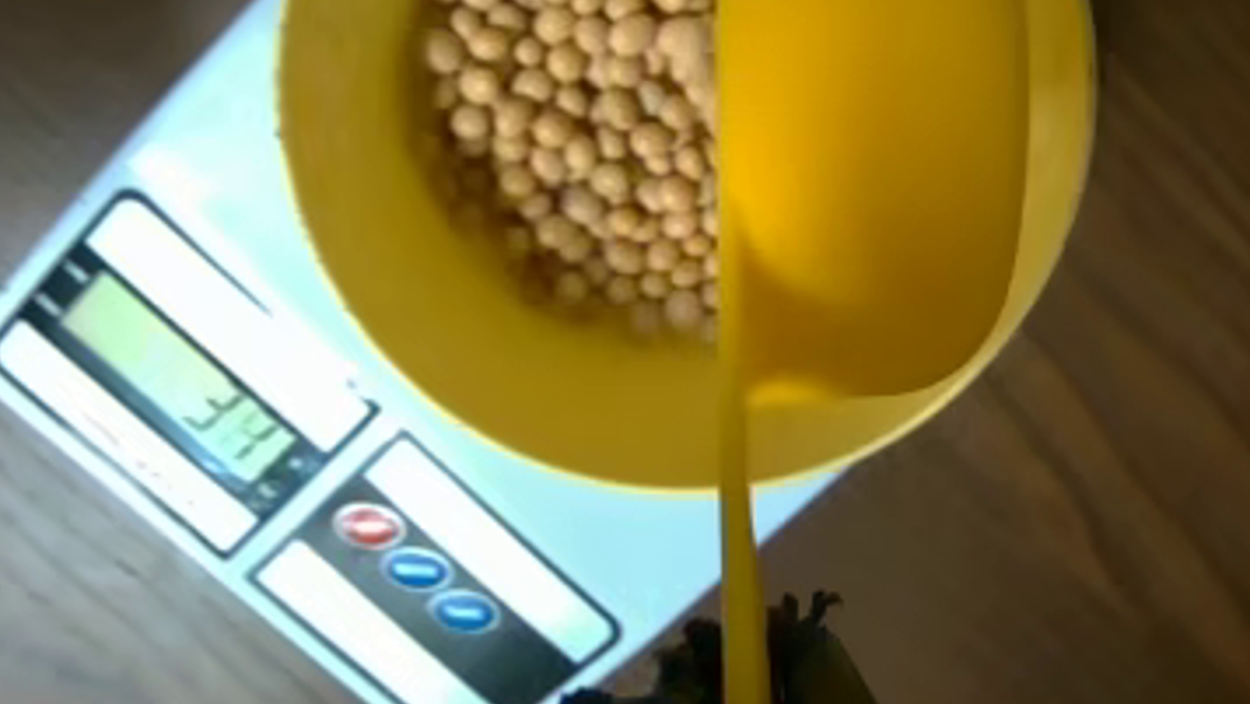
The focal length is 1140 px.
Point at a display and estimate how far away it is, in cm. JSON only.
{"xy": [141, 348], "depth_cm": 23.7}
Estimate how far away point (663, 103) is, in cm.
19.4
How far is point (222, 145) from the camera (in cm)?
22.2
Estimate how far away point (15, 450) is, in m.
0.26
